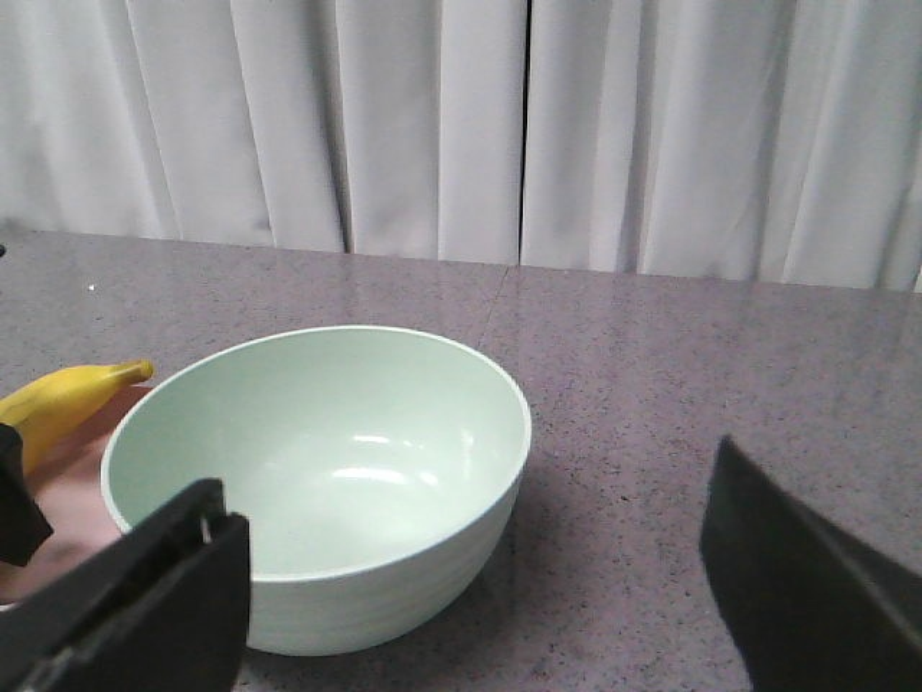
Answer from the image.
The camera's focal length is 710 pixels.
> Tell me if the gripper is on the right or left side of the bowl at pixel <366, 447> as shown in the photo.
Right.
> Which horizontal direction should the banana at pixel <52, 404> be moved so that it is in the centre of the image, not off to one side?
Right.
